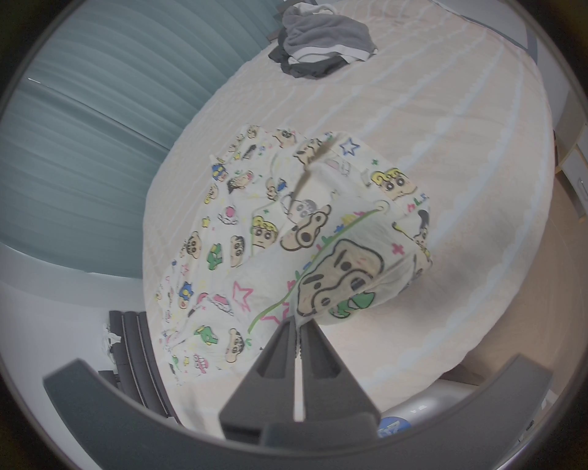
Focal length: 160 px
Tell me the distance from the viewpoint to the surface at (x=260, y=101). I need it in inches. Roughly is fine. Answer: 14 inches.
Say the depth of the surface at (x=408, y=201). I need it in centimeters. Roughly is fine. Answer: 14 centimeters.
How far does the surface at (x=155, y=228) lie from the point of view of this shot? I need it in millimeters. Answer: 553 millimeters.
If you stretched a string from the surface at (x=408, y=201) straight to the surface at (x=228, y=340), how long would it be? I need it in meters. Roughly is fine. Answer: 0.29 meters.
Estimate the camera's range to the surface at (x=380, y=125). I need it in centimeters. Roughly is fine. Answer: 17 centimeters.
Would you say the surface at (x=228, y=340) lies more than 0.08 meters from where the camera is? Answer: Yep.
